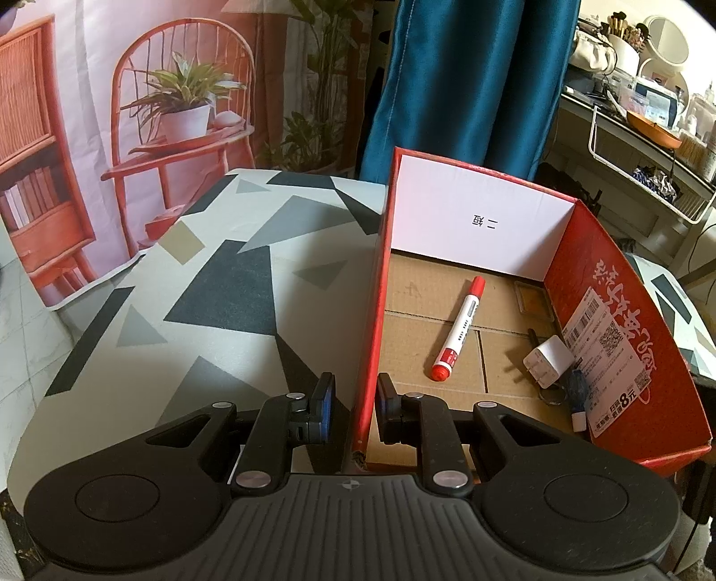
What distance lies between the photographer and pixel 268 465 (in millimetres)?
65

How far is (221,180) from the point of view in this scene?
0.507 meters

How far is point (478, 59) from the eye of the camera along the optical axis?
0.371m

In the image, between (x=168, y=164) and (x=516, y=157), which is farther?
(x=168, y=164)

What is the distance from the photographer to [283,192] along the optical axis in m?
0.492

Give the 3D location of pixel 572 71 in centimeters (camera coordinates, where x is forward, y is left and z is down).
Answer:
(54.0, -54.1, -57.3)

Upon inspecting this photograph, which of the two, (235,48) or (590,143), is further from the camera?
(235,48)

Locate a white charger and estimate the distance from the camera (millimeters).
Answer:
(548, 362), 263 millimeters

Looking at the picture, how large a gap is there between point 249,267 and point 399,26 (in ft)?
1.282

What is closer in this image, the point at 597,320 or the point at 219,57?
the point at 597,320

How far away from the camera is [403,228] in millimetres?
368

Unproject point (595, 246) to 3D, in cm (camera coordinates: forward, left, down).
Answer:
(27.7, -25.1, -5.8)

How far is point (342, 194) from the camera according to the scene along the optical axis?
0.504 meters

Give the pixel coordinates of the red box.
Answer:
(374, 313)

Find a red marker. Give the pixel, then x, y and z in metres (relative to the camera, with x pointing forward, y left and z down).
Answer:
(459, 329), at (0.299, -0.098, 0.024)

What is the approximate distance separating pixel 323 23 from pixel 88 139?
79.1cm

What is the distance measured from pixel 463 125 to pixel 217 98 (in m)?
0.664

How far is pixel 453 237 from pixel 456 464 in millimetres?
335

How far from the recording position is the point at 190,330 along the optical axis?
0.933ft

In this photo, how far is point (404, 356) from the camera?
0.948 feet
